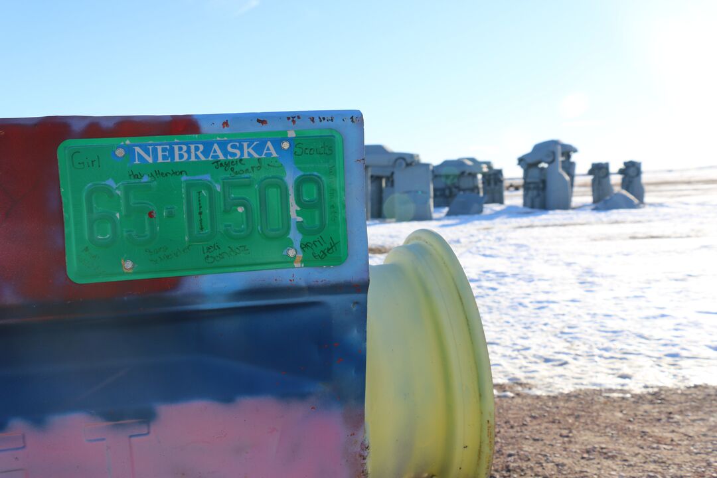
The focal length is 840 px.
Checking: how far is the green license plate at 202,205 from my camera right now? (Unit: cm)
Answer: 90.2
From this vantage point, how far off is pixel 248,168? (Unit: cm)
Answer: 90.4
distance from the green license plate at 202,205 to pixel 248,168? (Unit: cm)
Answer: 6.4
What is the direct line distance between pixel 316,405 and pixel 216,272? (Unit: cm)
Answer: 18.0
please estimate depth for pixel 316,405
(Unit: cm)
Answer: 91.1
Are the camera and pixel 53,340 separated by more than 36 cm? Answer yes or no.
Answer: yes
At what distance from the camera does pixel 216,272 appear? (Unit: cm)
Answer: 90.2
